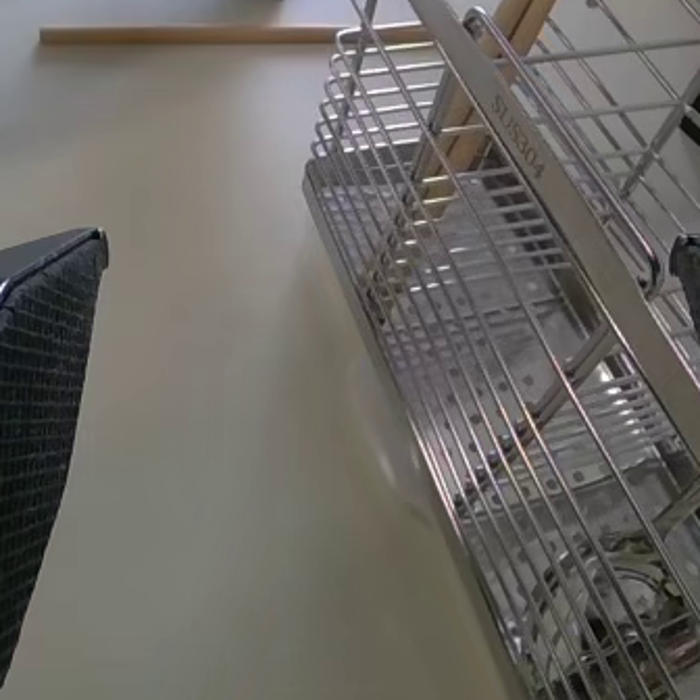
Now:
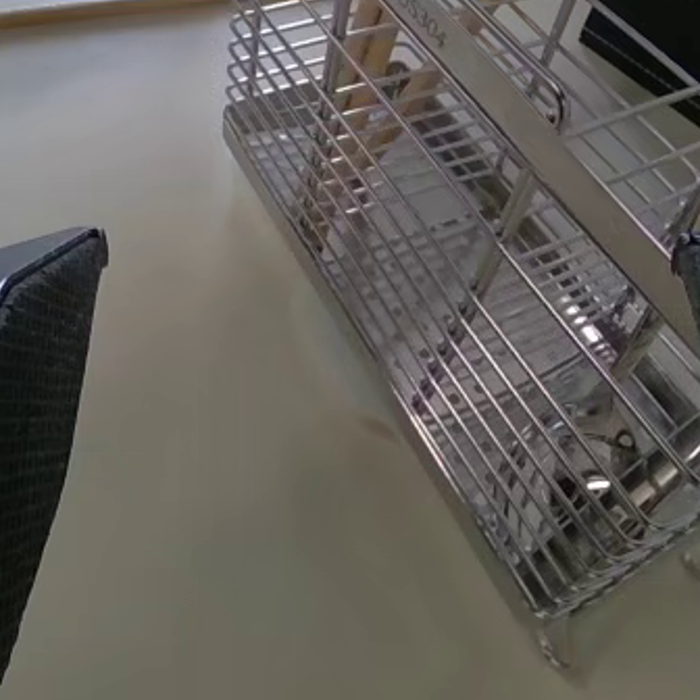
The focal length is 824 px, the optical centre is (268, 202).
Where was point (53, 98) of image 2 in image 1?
[139, 124]
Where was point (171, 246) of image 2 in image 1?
[235, 294]
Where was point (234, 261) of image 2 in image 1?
[294, 318]
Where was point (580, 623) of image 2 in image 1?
out of view
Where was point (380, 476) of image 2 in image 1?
[409, 568]
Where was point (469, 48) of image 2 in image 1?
[567, 192]
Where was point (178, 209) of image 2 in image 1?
[246, 255]
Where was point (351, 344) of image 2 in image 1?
[399, 424]
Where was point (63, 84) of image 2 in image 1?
[151, 110]
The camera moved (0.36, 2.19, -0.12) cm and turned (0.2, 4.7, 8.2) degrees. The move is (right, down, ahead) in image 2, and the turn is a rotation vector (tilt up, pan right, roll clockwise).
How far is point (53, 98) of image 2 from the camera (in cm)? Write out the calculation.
Match in image 1: (139, 124)
Lens distortion: small
Corrected for the turn = (139, 124) rotated by (-0.2, -4.7, -8.2) degrees = (59, 150)
Shift in y = 150 - 98 = 52 px
Pixels from centre = 150 - 202 = -52 px
Depth = (focal length * move down - pixels from centre * move ahead) / shift = (824 * 2.19 - (-52) * (-0.12)) / 52 = (1804.56 - 6.24) / 52 = 1798.32 / 52 = 34.6 cm
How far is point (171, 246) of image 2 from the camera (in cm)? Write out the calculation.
Match in image 1: (235, 294)
Lens distortion: small
Corrected for the turn = (235, 294) rotated by (-0.2, -4.7, -8.2) degrees = (181, 306)
Shift in y = 306 - 246 = 60 px
Pixels from centre = 306 - 202 = 104 px
Depth = (focal length * move down - pixels from centre * move ahead) / shift = (824 * 2.19 - 104 * (-0.12)) / 60 = (1804.56 - (-12.48)) / 60 = 1817.04 / 60 = 30.3 cm
